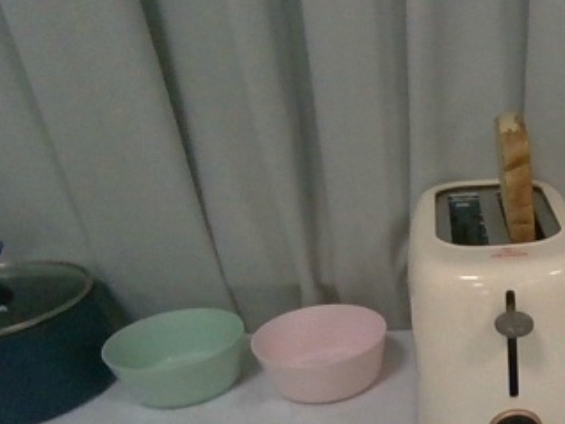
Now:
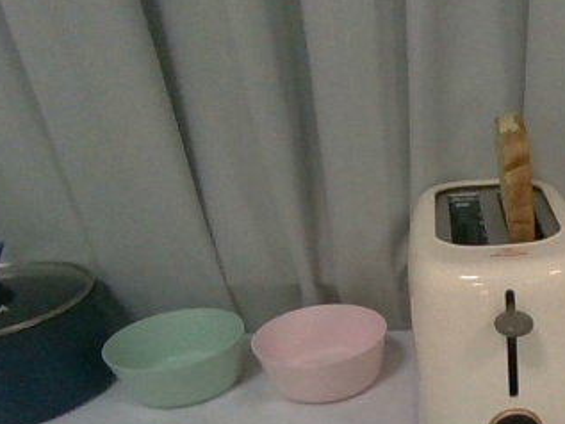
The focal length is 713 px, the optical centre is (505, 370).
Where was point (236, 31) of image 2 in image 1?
[235, 30]
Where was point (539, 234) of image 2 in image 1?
[539, 234]
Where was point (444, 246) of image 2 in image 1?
[444, 246]
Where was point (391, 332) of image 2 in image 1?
[391, 332]
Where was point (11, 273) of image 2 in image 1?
[10, 273]
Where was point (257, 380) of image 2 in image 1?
[257, 380]
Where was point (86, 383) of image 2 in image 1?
[85, 383]
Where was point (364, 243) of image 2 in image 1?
[364, 243]
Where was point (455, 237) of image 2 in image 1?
[455, 238]
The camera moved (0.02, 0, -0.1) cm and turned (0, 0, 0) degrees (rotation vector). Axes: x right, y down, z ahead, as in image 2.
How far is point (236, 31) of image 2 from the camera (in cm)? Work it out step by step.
Same point in image 1: (235, 30)
Lens distortion: small
Corrected for the turn = (235, 30) rotated by (0, 0, 0) degrees = (235, 30)
Shift in x = 235 - 236 = -1 px, too small to triangulate
Depth by eye ≈ 54.3 cm
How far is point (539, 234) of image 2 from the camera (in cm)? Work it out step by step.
Same point in image 1: (539, 234)
Lens distortion: small
Corrected for the turn = (539, 234) rotated by (0, 0, 0) degrees = (539, 234)
Shift in x = 539 - 539 = 0 px, too small to triangulate
Depth by eye ≈ 52.5 cm
